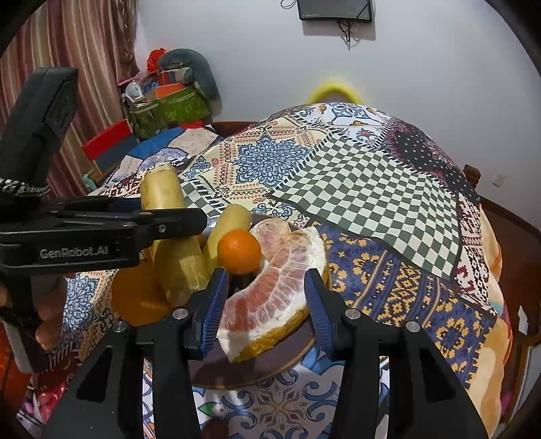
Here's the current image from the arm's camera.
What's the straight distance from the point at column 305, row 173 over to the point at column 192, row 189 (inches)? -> The real-world distance between the point at column 305, row 173 and the point at column 192, row 189 is approximately 6.6 in.
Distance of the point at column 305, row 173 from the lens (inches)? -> The point at column 305, row 173 has a depth from the camera of 12.0 in.
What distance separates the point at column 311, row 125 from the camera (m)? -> Measured from the camera, the point at column 311, row 125 is 0.375 m away.
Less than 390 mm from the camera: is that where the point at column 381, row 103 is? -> No.
